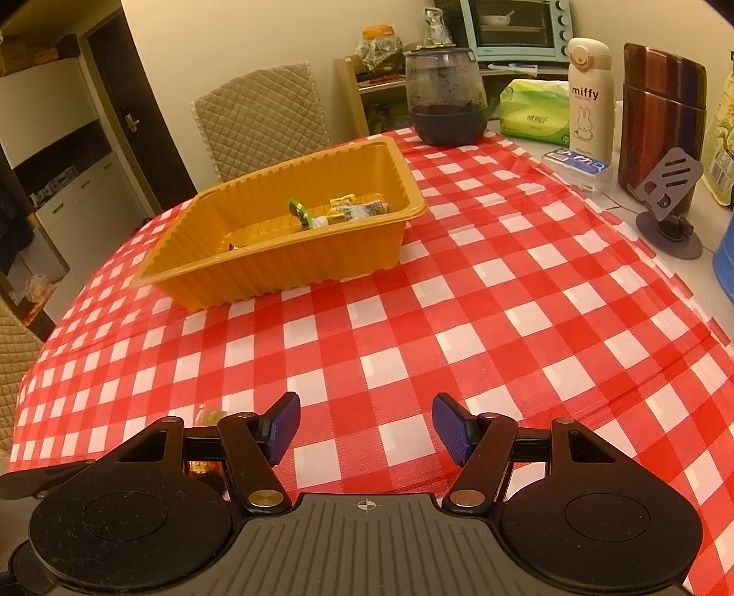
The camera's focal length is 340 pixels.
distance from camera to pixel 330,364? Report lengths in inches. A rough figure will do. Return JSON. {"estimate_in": 10}
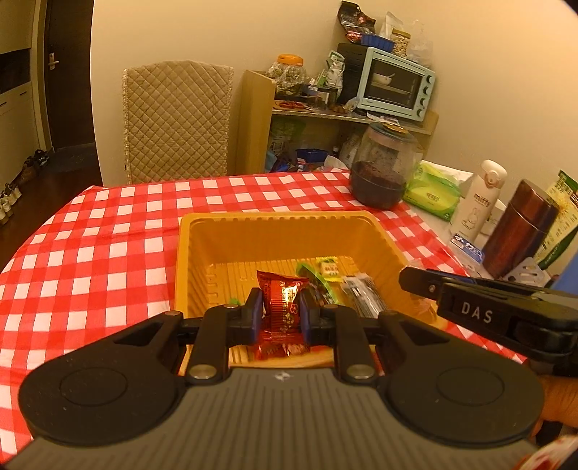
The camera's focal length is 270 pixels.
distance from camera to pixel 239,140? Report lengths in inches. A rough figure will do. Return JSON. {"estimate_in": 49}
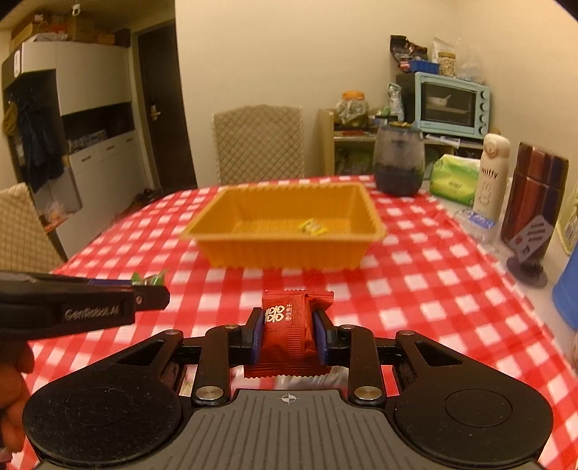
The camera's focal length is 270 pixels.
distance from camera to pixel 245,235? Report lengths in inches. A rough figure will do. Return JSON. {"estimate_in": 13}
